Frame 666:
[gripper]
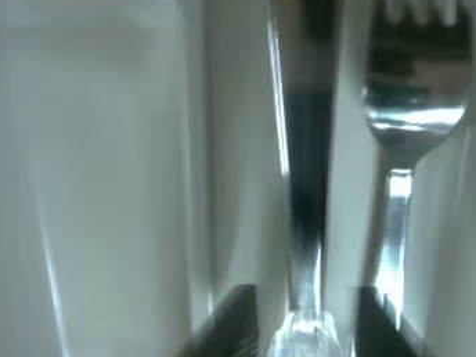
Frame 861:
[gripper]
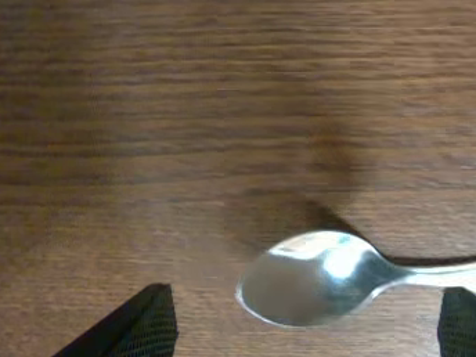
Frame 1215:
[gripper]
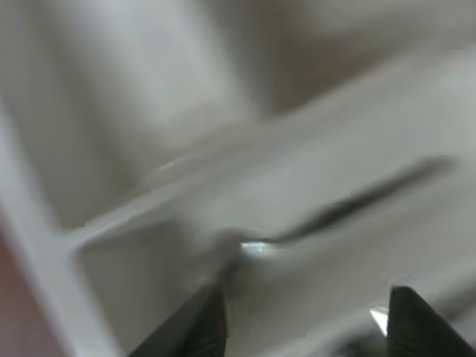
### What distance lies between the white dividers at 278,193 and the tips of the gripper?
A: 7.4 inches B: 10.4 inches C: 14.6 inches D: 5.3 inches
D

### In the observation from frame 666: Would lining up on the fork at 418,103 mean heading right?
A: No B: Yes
B

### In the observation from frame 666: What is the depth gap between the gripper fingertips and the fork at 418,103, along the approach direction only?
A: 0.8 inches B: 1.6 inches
B

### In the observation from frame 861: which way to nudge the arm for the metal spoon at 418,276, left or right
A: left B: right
B

